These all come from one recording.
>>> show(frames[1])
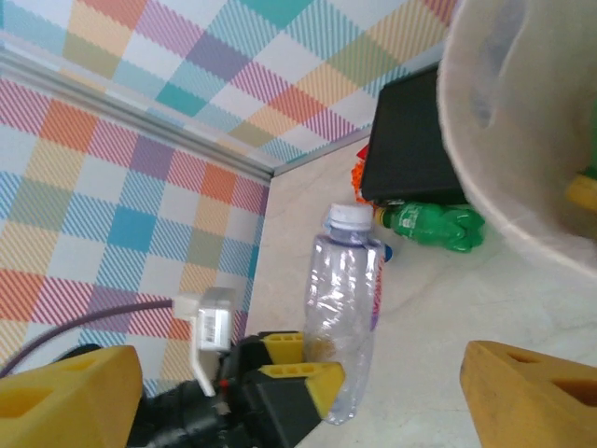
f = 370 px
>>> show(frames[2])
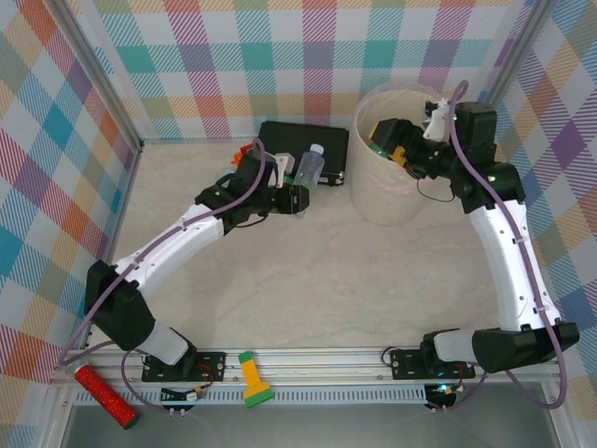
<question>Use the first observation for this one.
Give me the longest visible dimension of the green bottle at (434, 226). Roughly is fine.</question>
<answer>14 cm.</answer>
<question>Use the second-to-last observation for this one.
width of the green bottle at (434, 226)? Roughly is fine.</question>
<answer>6 cm.</answer>
